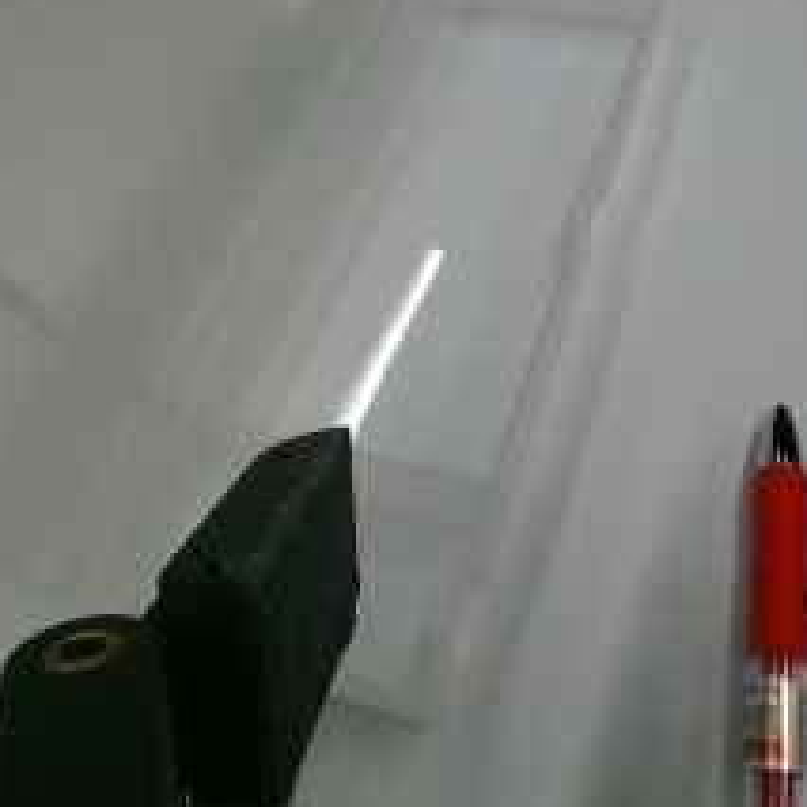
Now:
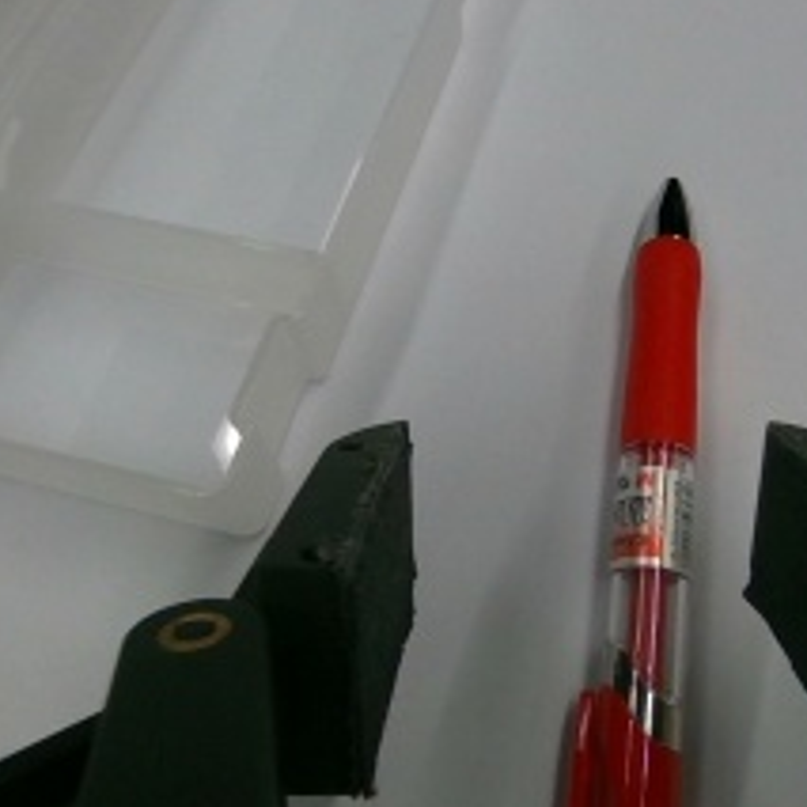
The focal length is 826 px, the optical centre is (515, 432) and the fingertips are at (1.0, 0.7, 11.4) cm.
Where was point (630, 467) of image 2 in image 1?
[756, 676]
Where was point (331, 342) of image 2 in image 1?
[491, 549]
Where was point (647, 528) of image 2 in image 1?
[775, 733]
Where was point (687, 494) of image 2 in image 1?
out of view
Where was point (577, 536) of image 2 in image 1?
[709, 742]
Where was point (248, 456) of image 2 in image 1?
[433, 658]
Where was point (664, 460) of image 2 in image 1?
[787, 672]
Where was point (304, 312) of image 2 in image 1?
[473, 523]
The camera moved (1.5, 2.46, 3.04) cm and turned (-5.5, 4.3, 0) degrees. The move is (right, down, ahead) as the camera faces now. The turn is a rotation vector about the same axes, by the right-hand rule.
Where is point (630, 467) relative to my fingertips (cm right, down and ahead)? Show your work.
Match in image 1: (756, 676)
Lens distortion: small
With the camera's turn undone = (756, 676) rotated by (5.5, -4.3, 0) degrees = (685, 588)
Disparity in y = 588 − 467 = 121 px
Pixels from centre = 588 − 432 = 156 px
Depth = (focal length × move down − pixels from centre × move ahead) ÷ disparity = (826 × 2.46 − 156 × 3.04) ÷ 121 = (2031.96 − 474.24) ÷ 121 = 1557.72 ÷ 121 = 12.9 cm
Right of the camera = (x − centre x) × depth ÷ focal length = (630 − 515) × 12.9 ÷ 826 = 1.8 cm
Down from the camera = (y − centre y) × depth ÷ focal length = (467 − 432) × 12.9 ÷ 826 = 0.5 cm
From the fingertips = (right, down, depth) − fingertips = (1.8, 0.5, 12.9) − (1.0, 0.7, 11.4) = (0.8, -0.2, 1.5) cm
Would the fingertips close on that exact spot? no
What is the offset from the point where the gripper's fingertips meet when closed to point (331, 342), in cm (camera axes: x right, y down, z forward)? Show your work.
Match in image 1: (491, 549)
Lens distortion: small
With the camera's turn undone = (491, 549) rotated by (5.5, -4.3, 0) degrees = (429, 469)
Disparity in y = 469 − 342 = 127 px
Pixels from centre = 469 − 432 = 37 px
Depth = (focal length × move down − pixels from centre × move ahead) ÷ disparity = (826 × 2.46 − 37 × 3.04) ÷ 127 = (2031.96 − 112.48) ÷ 127 = 1919.48 ÷ 127 = 15.1 cm
Right of the camera = (x − centre x) × depth ÷ focal length = (331 − 515) × 15.1 ÷ 826 = -3.4 cm
Down from the camera = (y − centre y) × depth ÷ focal length = (342 − 432) × 15.1 ÷ 826 = -1.6 cm
From the fingertips = (right, down, depth) − fingertips = (-3.4, -1.6, 15.1) − (1.0, 0.7, 11.4) = (-4.4, -2.3, 3.7) cm
Would the fingertips close on that exact spot? no
